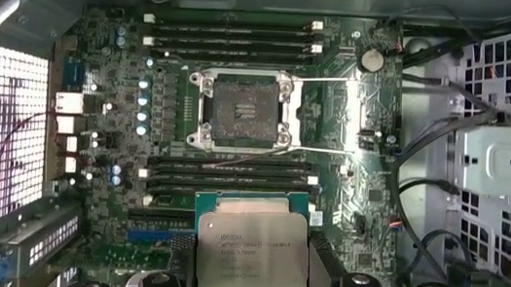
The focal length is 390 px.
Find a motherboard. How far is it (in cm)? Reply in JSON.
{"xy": [203, 99], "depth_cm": 35.0}
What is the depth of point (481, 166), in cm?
27.1
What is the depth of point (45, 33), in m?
0.28
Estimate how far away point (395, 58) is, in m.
0.36
